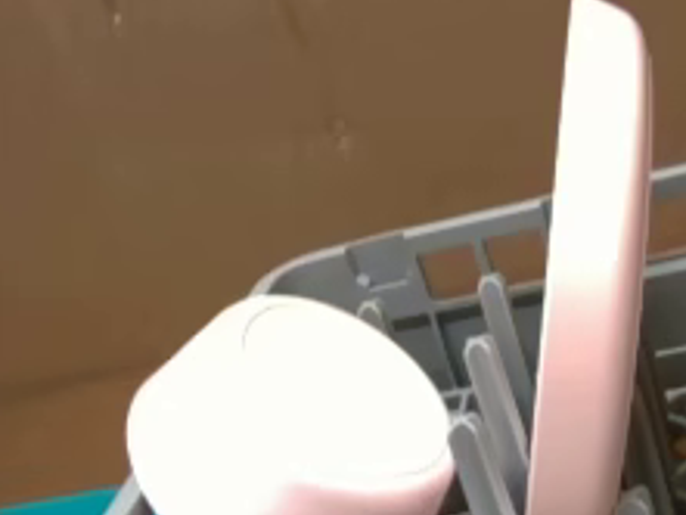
Say which is more distant from the camera: pixel (343,206) or pixel (594,122).
A) pixel (343,206)
B) pixel (594,122)
A) pixel (343,206)
Say which is more distant from the camera: pixel (504,119) or pixel (470,224).
A) pixel (470,224)
B) pixel (504,119)
B) pixel (504,119)
Say which is more distant from the camera: pixel (578,286) or pixel (277,193).
A) pixel (578,286)
B) pixel (277,193)
B) pixel (277,193)
What's the 3D distance pixel (504,119) to pixel (343,206)?
A) 6.5 in
B) 3.3 in
C) 4.6 in
C) 4.6 in
